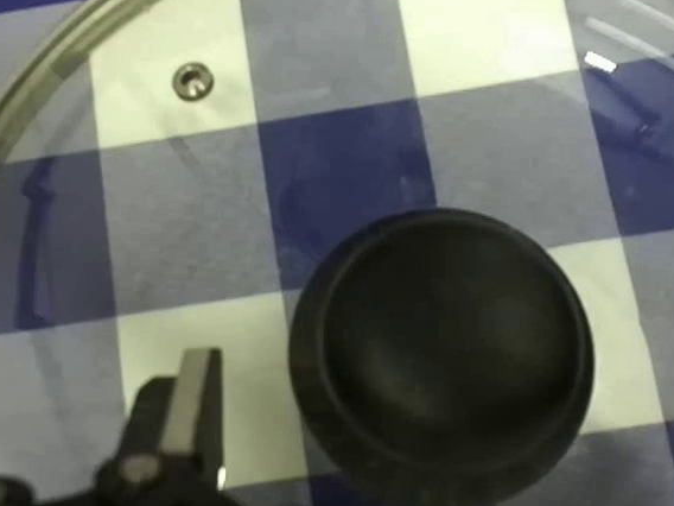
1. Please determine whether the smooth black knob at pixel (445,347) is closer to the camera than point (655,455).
Yes.
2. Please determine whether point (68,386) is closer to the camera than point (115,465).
No.
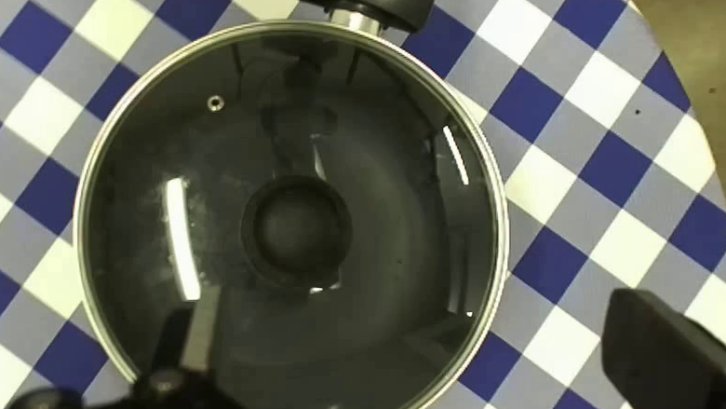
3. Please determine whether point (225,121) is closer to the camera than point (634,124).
Yes.
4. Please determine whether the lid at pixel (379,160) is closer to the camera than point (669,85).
Yes.
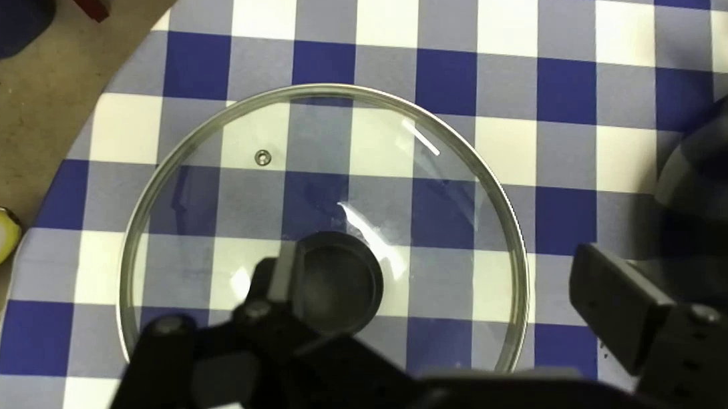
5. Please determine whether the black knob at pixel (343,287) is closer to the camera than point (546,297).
Yes.
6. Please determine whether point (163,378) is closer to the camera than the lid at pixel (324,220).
Yes.
